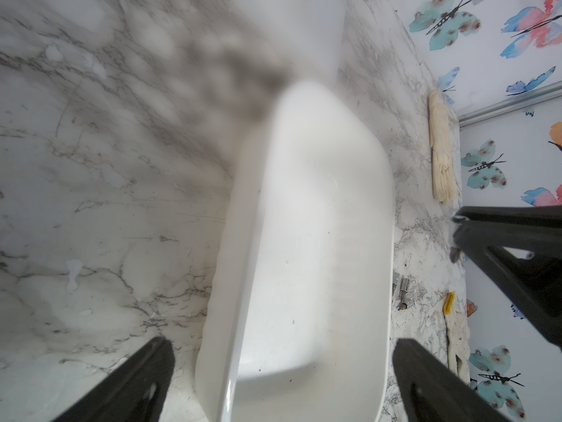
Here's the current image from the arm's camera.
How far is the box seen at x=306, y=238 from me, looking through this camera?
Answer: 24.6 cm
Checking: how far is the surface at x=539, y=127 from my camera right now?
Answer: 63.5 cm
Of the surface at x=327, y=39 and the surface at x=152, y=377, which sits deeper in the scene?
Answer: The surface at x=327, y=39
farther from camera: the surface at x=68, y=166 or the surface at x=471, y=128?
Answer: The surface at x=471, y=128
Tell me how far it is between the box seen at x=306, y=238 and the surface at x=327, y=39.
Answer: 21.5 cm
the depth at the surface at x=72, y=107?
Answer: 13.2 cm
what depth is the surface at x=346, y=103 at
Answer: 31.9 cm
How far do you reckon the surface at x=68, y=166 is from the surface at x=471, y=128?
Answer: 97.5 cm
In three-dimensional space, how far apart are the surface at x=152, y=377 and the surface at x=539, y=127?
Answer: 96.3 cm
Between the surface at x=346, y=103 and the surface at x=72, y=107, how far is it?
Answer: 28.8 cm
